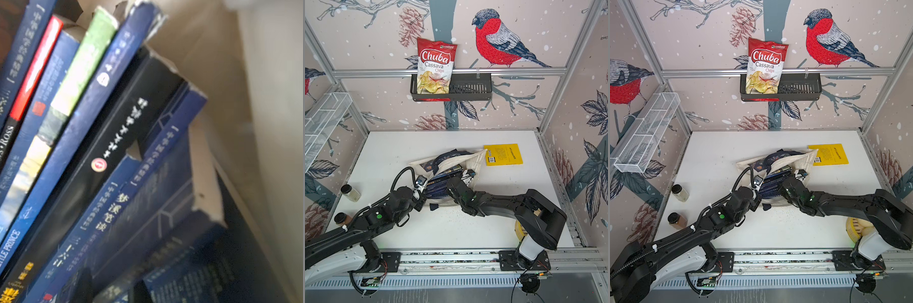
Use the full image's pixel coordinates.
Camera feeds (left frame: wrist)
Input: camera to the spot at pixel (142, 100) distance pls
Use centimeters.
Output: 9
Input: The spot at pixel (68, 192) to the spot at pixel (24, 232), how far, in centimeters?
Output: 4
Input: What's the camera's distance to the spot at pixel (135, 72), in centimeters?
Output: 8
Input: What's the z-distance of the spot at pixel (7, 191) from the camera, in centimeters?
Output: 10
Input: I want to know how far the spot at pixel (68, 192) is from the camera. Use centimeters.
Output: 10
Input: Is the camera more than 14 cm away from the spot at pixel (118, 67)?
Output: no
